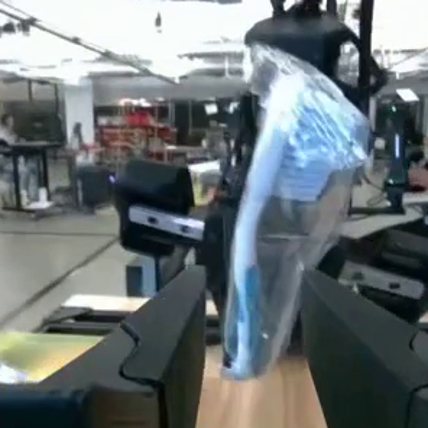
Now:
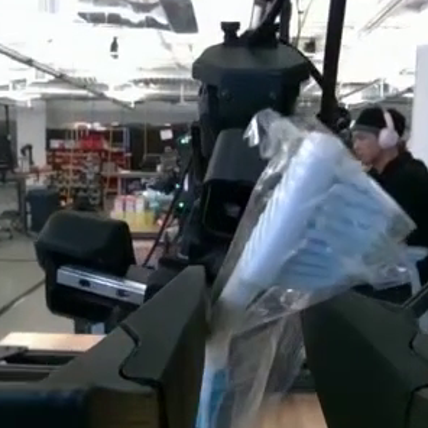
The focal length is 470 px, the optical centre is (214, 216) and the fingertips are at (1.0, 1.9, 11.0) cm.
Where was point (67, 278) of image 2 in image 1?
[137, 216]
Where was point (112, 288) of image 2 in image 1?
[176, 225]
